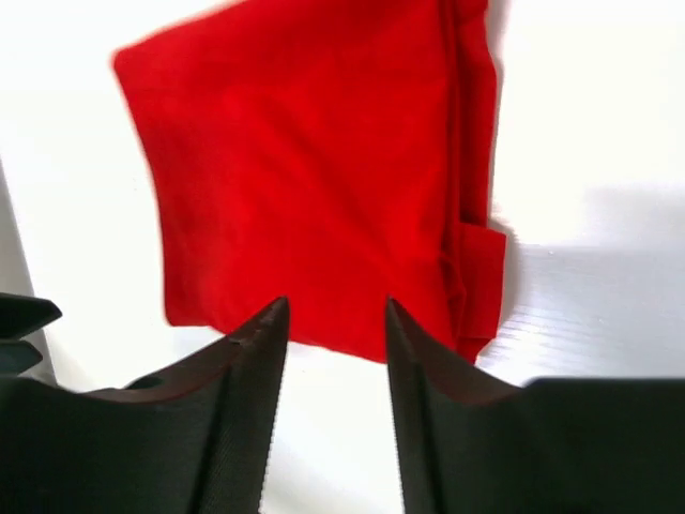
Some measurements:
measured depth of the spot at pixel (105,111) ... 37.4 centimetres
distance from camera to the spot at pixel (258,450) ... 10.9 centimetres
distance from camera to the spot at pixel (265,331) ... 11.7 centimetres
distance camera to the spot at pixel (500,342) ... 21.4 centimetres
